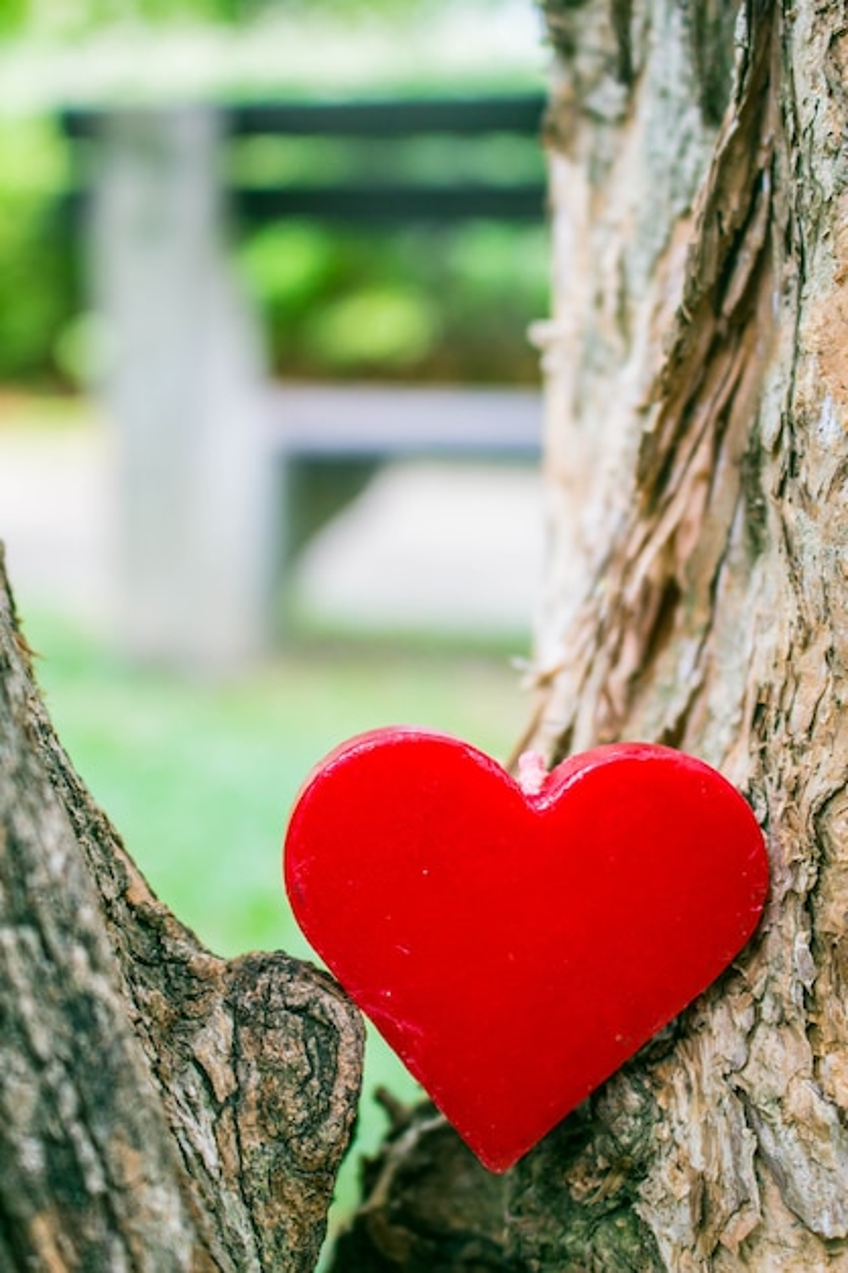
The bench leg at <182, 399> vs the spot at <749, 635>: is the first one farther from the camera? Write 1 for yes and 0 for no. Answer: 1
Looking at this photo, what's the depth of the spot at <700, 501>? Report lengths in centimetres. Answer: 186.3 centimetres
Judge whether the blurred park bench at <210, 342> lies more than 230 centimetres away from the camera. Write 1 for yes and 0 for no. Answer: 1
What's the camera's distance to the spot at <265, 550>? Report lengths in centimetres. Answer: 360.5 centimetres
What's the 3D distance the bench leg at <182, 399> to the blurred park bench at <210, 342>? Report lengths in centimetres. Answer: 9.5 centimetres
